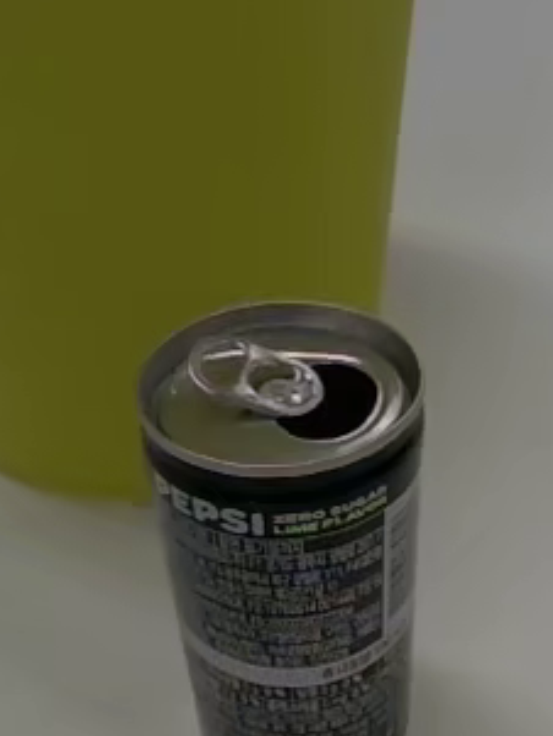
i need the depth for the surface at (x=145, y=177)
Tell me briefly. Its depth is about 9.8 in.
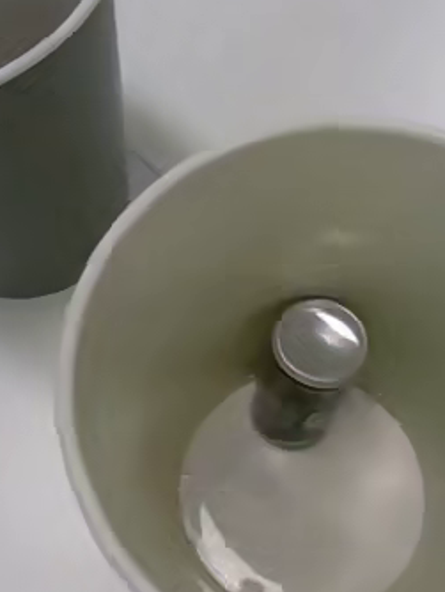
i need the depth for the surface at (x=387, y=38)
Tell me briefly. Its depth is about 23.8 in.
